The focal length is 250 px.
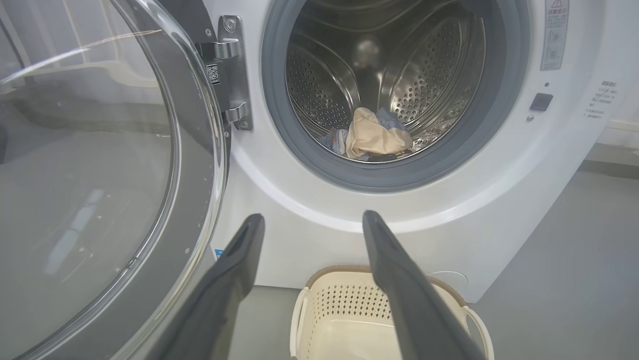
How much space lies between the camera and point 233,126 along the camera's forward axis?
340 millimetres

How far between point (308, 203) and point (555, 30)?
0.379 meters

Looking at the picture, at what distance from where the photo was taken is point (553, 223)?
0.763m

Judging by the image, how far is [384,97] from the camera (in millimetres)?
619

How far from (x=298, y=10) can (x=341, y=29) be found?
321 millimetres

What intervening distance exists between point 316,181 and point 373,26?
1.276ft

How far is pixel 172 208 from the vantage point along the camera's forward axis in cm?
22.7

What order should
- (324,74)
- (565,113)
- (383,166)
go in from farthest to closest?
(324,74)
(383,166)
(565,113)

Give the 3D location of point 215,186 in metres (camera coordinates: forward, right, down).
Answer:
(0.201, -0.084, 0.005)

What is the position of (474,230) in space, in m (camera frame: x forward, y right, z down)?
(0.405, 0.255, 0.083)

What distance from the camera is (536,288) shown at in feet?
1.893

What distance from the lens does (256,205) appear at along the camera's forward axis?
1.329ft

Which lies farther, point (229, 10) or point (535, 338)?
point (535, 338)

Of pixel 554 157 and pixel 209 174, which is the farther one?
pixel 554 157

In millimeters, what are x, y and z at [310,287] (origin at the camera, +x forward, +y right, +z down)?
(427, -16, 182)

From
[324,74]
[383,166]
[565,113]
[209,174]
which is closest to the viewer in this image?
[209,174]

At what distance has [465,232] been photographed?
410 millimetres

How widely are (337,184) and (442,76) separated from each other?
1.326ft

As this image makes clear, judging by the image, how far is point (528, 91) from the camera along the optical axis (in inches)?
11.38

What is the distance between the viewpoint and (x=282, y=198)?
40.4 centimetres

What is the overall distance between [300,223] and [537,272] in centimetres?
63.8

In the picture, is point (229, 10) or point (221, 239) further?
point (221, 239)

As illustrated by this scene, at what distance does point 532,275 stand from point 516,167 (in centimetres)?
44.8
